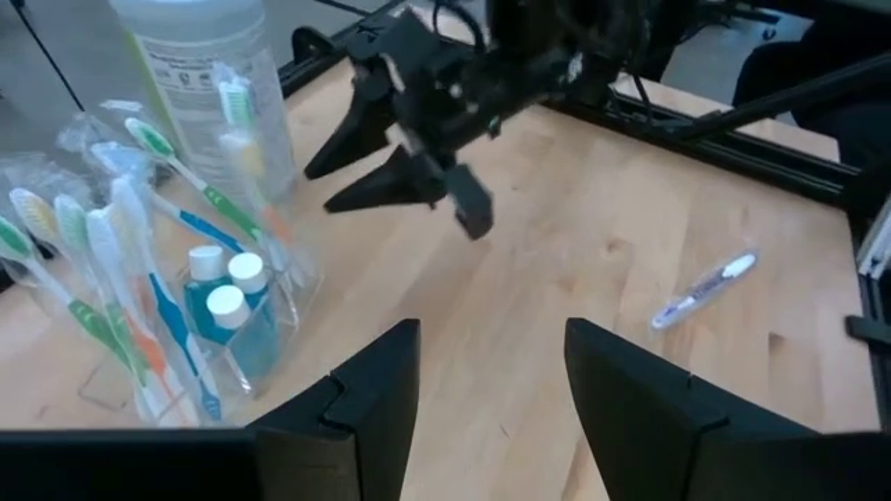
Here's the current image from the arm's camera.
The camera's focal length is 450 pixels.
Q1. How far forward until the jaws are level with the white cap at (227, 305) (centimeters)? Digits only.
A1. 16.7

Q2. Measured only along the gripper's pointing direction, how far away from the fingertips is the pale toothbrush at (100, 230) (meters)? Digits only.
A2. 0.119

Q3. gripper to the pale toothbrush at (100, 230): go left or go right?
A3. left

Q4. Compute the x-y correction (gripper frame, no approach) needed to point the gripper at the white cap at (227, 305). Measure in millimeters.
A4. left 155 / down 75

